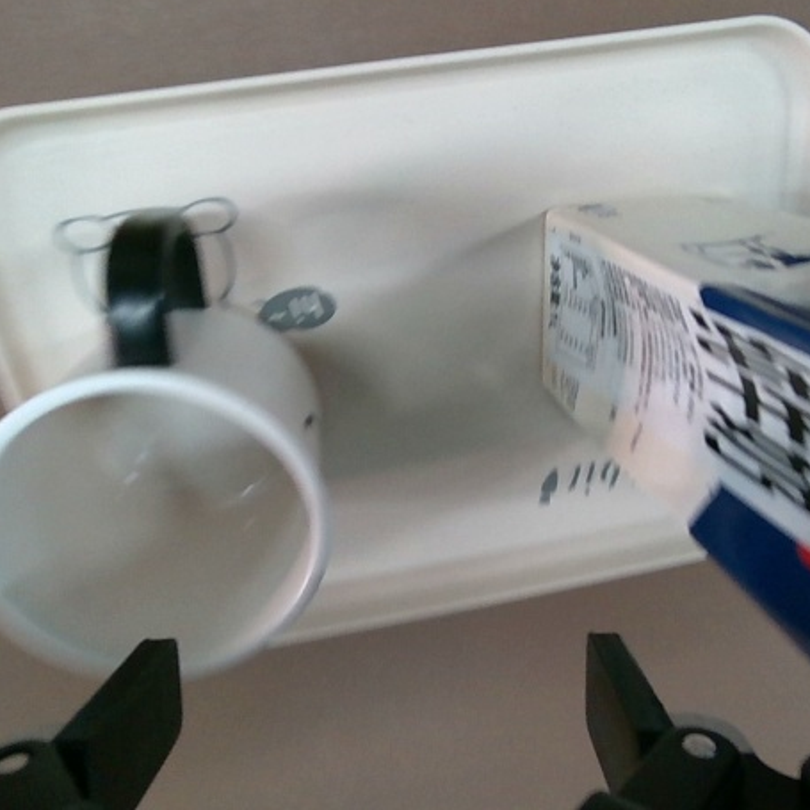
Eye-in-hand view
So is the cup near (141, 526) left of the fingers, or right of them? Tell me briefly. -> It's left for the cup near (141, 526).
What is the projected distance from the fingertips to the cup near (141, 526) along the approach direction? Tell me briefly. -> Around 79mm to go.
